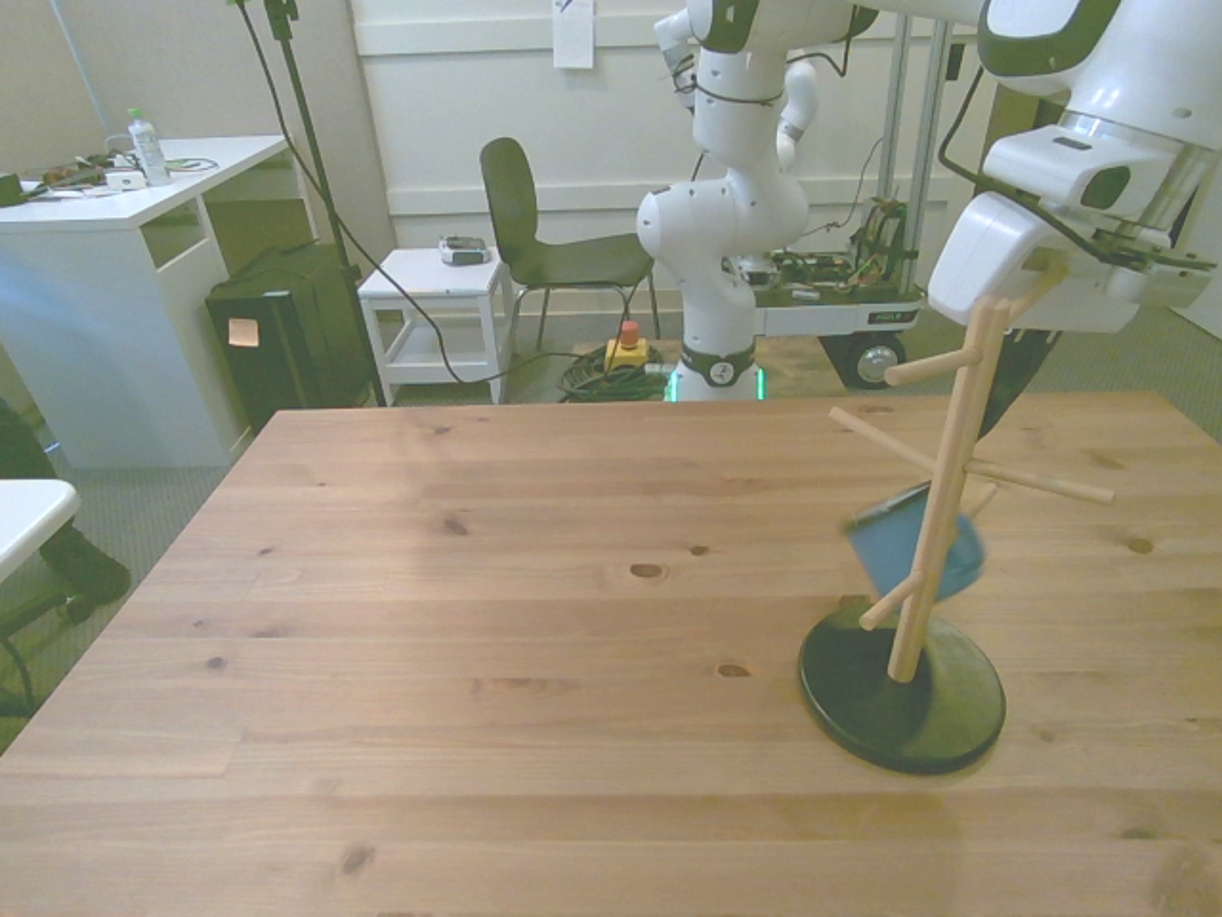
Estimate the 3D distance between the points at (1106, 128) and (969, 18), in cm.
27.1
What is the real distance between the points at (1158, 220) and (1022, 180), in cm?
9.0
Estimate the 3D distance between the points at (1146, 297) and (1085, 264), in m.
0.094
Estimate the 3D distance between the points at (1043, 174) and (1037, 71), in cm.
10.2
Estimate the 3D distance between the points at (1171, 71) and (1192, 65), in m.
0.009
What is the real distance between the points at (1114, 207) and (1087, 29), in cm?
10.7
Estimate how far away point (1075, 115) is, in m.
0.445
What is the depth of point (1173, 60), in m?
0.403
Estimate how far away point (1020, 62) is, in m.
0.473
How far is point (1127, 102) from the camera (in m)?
0.420
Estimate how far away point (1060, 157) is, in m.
0.417
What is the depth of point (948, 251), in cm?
45.8
